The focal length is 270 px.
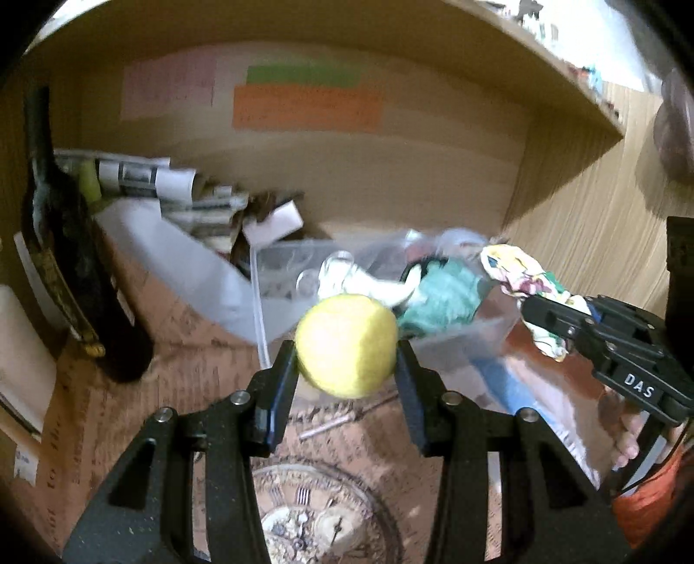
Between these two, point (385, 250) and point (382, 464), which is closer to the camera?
point (382, 464)

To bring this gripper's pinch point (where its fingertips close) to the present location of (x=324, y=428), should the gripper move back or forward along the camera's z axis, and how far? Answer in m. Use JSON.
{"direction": "forward", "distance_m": 0.065}

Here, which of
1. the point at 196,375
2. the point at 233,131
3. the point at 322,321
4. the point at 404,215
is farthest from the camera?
the point at 404,215

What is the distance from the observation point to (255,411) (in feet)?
0.23

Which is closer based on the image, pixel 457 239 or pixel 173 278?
pixel 173 278

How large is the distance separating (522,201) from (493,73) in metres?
0.28

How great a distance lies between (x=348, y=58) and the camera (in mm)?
264

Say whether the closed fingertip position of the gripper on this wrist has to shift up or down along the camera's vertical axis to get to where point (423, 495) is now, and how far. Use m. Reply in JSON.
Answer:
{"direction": "down", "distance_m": 0.128}

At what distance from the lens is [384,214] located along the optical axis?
42.7 cm

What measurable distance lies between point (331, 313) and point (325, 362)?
19mm

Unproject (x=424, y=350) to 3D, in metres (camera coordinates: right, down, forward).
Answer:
(0.063, 0.057, 0.205)

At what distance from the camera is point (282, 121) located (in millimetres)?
302

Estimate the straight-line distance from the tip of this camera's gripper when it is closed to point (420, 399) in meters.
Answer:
0.06

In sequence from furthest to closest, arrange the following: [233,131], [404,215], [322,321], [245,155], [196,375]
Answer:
[404,215] > [245,155] > [233,131] > [196,375] > [322,321]

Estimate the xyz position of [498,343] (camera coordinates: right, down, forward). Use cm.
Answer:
(17.5, 7.2, 26.6)

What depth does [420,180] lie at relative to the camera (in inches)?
15.90

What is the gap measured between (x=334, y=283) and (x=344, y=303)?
14.7cm

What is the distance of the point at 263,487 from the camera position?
14.3 centimetres

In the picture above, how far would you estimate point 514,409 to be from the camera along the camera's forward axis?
0.703 feet

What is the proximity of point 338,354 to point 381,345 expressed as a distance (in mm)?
18

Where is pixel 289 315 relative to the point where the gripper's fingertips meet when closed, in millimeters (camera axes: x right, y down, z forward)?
(-64, 5, 167)

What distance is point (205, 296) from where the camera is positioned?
0.25 m

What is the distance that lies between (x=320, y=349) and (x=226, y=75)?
0.35m

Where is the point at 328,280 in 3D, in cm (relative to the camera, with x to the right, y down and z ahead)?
(-1.8, 0.0, 25.5)

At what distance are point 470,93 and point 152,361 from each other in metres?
0.57

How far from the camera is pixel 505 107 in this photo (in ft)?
1.12

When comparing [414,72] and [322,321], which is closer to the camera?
[322,321]
